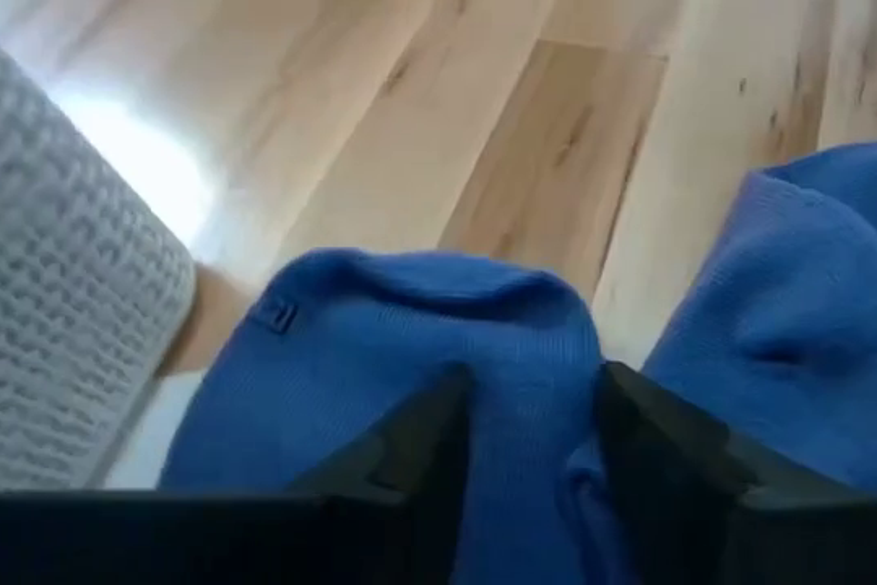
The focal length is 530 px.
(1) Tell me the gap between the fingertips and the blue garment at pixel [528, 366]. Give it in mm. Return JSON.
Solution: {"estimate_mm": 10}
